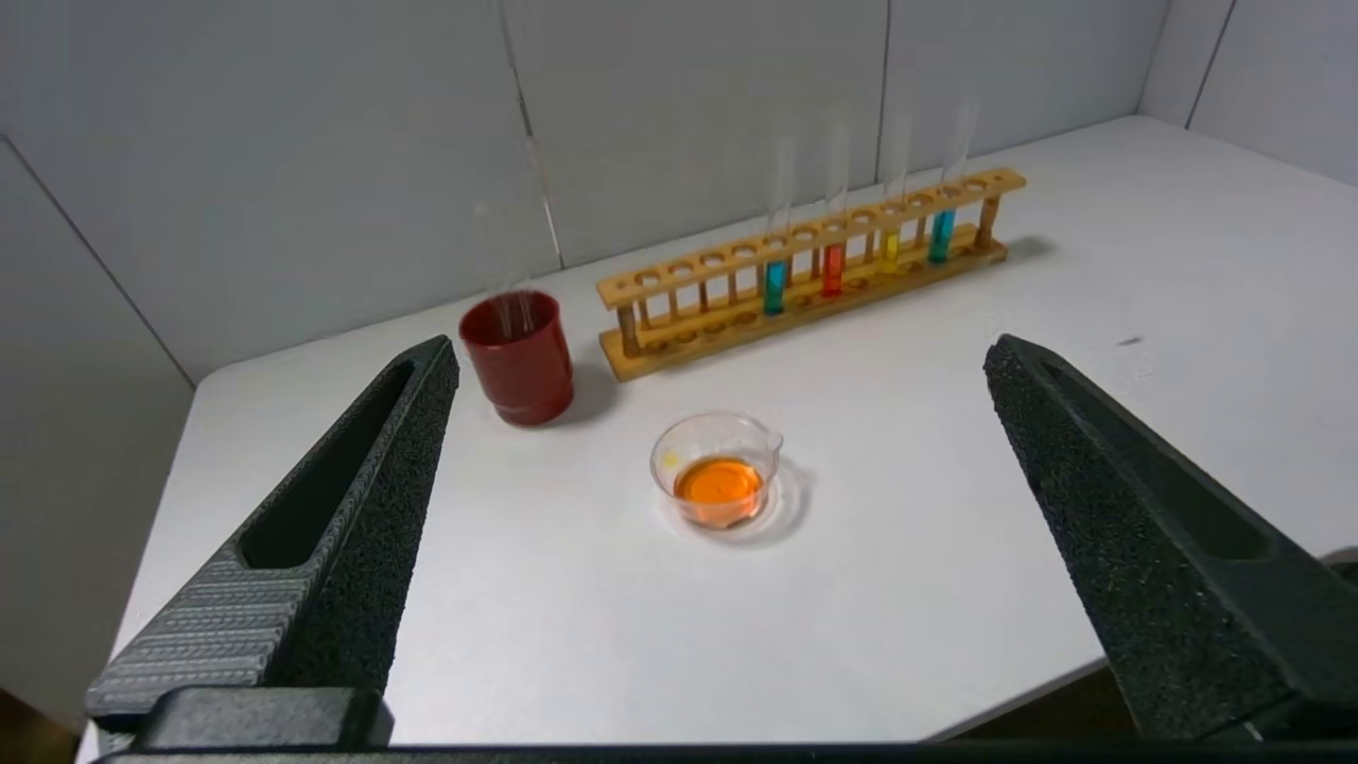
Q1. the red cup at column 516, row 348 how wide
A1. 3 inches

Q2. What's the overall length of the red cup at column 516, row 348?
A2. 4 inches

